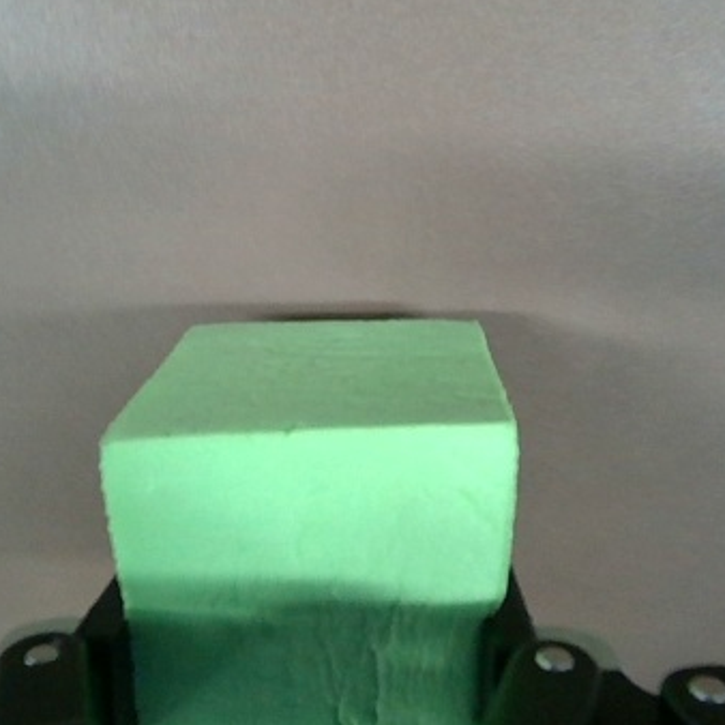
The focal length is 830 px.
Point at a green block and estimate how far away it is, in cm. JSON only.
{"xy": [307, 475], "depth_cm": 11.8}
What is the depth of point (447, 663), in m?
0.125
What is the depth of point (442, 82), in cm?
18.6
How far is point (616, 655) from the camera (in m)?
0.217
